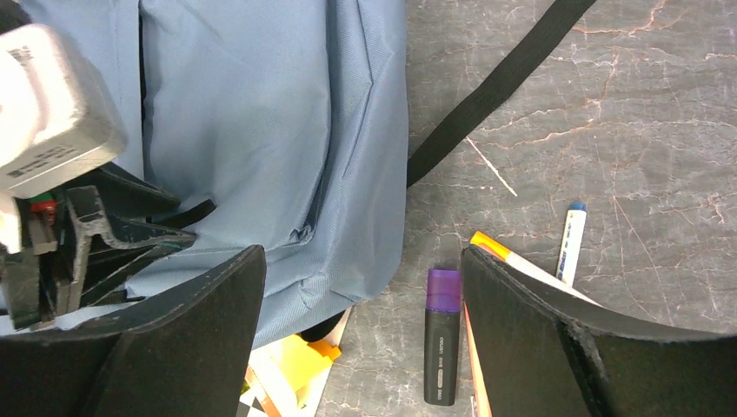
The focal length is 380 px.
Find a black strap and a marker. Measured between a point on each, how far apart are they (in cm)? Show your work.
Black strap: at (523, 54), depth: about 32.1 cm
Marker: at (576, 208), depth: about 29.4 cm
Difference in the image plane: about 13.7 cm
Depth difference = 32.1 - 29.4 = 2.7 cm
Total distance = sqrt(difference in the image plane^2 + depth difference^2) = sqrt(13.7^2 + 2.7^2) = 14.0 cm
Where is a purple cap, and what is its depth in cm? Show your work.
Location: (443, 280)
Opposite edges: (443, 311), (445, 270)
Span in pixels = sqrt((445 - 443)^2 + (311 - 270)^2) = 41 px
Actual span: about 3.2 cm
Distance = focal length * actual span / span in pixels = 380 * 3.2 / 41 = 29.7 cm
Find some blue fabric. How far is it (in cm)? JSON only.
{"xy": [272, 135], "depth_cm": 26.3}
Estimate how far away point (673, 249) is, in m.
0.286
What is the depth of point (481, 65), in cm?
32.7
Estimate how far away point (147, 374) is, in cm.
6.8
